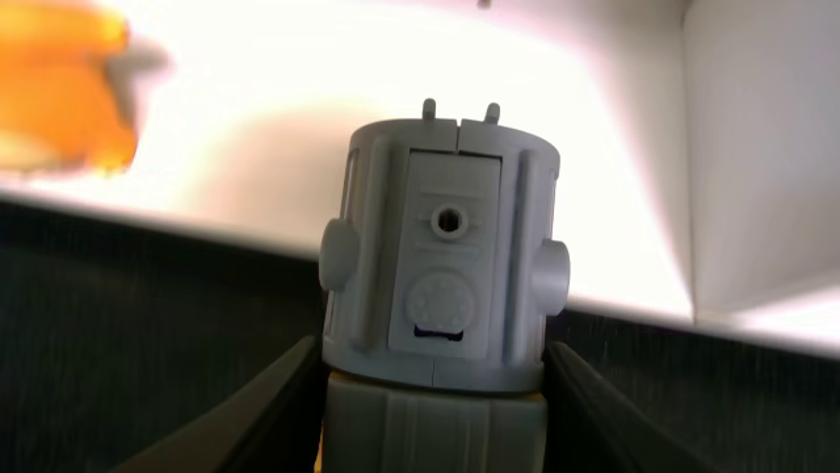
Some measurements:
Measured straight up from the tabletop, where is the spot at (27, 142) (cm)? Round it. 4 centimeters
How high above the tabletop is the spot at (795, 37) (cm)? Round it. 6 centimeters
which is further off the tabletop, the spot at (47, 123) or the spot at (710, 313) The spot at (47, 123)
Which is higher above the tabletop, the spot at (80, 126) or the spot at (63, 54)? The spot at (63, 54)
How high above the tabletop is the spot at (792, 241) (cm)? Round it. 4 centimeters
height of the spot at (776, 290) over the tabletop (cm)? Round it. 3 centimeters
